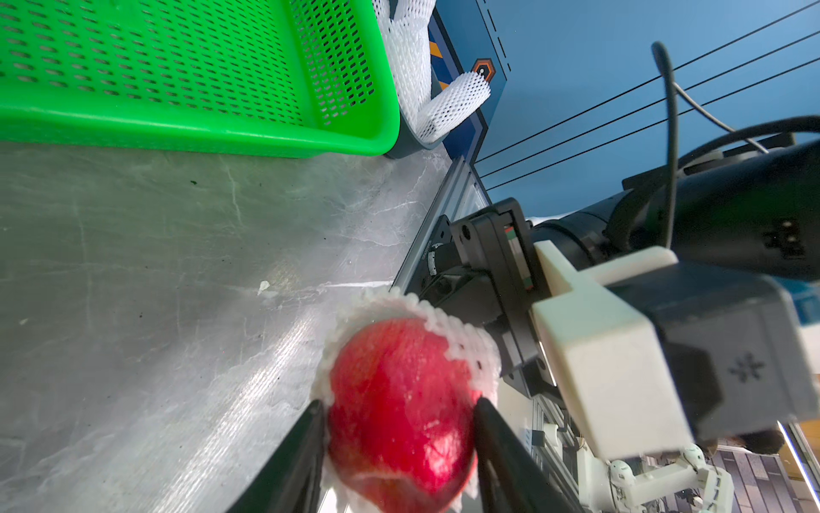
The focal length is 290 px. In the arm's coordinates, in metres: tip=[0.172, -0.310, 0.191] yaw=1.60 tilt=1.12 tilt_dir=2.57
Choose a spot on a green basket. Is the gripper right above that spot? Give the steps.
Green basket: pixel (252, 77)
Spot straight below the gripper: (401, 414)
Offset right in the image ≈ -0.020 m
Offset up in the image ≈ 0.262 m
Image right, in the arm's axes = (cos(yaw), sin(yaw)) = (cos(1.60), sin(1.60)) = (-0.029, 1.000)
Image up, in the arm's axes = (-sin(yaw), cos(yaw)) = (-1.000, -0.029)
Move = offset right × image right + offset up × image up = -0.020 × (-0.029, 1.000) + 0.262 × (-1.000, -0.029) = (-0.261, -0.028) m
New position = tip + move = (0.172, -0.310) + (-0.261, -0.028) = (-0.089, -0.338) m
Length of the move = √((-0.261)² + (-0.028)²) = 0.262 m
Lined up (within 0.02 m)? 0.262 ≥ 0.02, so no
